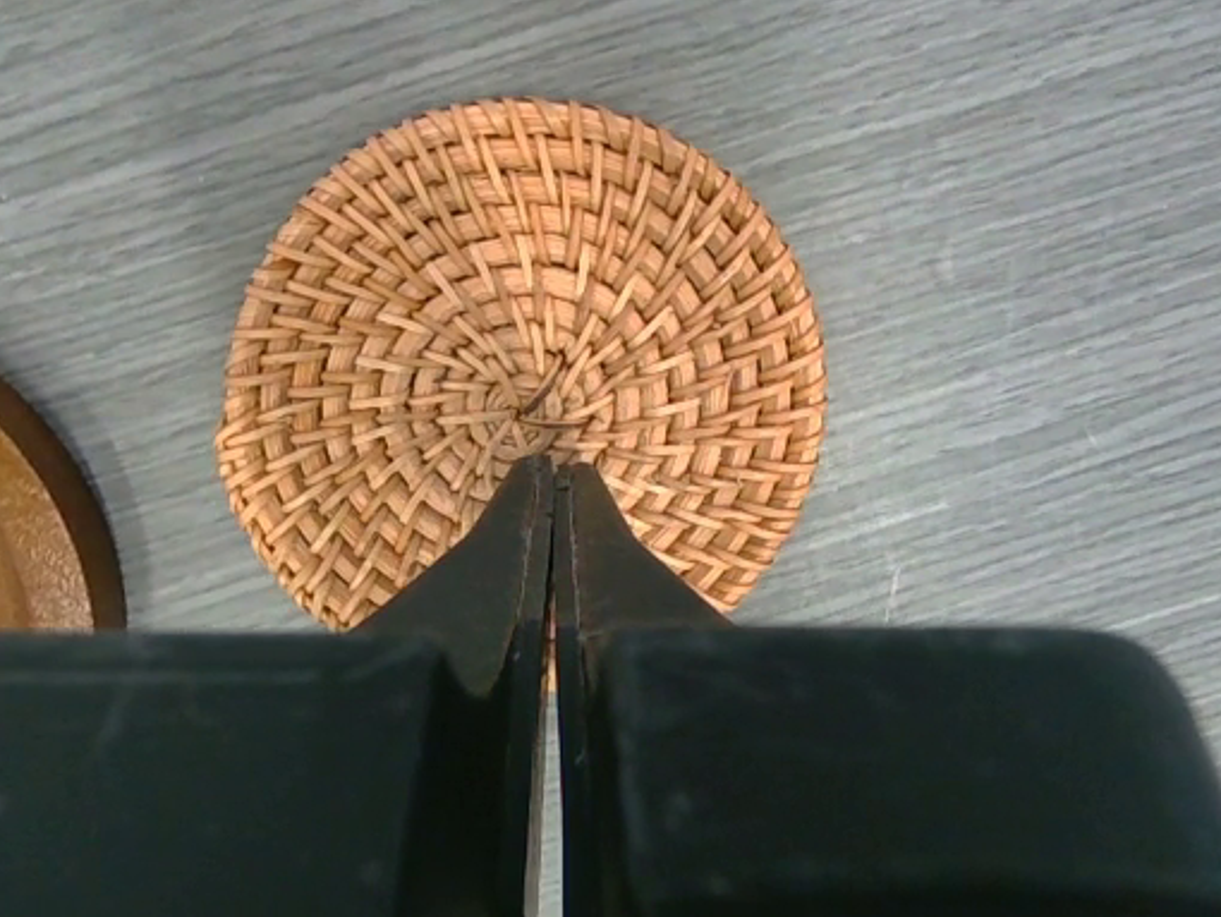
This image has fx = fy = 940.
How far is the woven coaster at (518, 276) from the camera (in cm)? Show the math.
True span: about 9.0 cm
Edge pixels: (225, 374), (820, 344)
Apparent span = sqrt((820 - 225)^2 + (374 - 344)^2) = 596 px
Depth = focal length * true span / apparent span = 940 * 9.0 / 596 = 14.2 cm
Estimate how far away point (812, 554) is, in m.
0.16
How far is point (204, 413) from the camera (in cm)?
15.5
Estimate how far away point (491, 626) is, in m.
0.08
